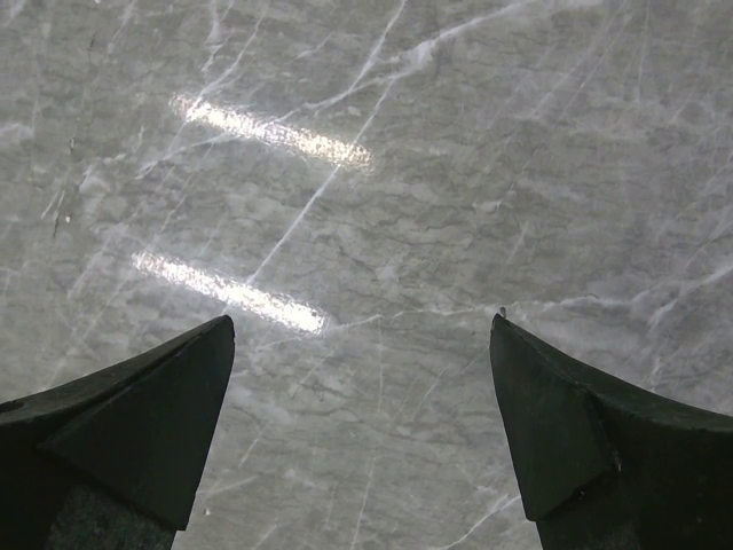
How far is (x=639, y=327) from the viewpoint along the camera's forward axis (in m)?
0.274

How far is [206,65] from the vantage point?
11.93 inches

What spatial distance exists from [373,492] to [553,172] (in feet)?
0.807

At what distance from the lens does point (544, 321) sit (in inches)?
11.18

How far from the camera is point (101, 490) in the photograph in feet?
0.260

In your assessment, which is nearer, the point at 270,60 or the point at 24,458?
the point at 24,458

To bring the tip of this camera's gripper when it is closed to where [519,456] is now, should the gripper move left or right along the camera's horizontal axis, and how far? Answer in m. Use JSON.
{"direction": "right", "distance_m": 0.043}

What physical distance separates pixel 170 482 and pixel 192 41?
296 mm

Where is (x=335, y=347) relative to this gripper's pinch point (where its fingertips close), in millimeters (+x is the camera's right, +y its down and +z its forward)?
(-22, 33, 160)

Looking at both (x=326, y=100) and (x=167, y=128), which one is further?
(x=167, y=128)

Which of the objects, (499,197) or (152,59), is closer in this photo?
(499,197)

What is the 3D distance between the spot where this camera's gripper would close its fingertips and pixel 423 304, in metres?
0.151

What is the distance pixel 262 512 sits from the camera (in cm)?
33.4

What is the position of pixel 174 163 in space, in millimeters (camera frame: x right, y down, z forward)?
(-141, -77, 314)

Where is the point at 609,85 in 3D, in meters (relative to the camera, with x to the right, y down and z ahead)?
(0.138, -0.110, 0.263)

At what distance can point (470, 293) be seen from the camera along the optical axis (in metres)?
0.290

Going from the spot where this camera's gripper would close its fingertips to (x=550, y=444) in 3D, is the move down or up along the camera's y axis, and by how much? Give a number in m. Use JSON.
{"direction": "down", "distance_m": 0.019}

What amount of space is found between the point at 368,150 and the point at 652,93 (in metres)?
0.171

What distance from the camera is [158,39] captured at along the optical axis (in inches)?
12.08

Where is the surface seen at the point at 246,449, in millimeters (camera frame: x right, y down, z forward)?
(-95, 130, 330)

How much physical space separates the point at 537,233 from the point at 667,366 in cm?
11.4

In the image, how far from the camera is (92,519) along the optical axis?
77mm

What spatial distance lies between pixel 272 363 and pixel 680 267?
270 mm

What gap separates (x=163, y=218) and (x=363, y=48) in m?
0.181

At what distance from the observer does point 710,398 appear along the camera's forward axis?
0.891 ft

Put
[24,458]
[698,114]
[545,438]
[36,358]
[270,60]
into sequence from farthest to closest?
1. [36,358]
2. [270,60]
3. [698,114]
4. [545,438]
5. [24,458]

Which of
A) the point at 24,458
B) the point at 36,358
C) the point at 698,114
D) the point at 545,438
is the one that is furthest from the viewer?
the point at 36,358
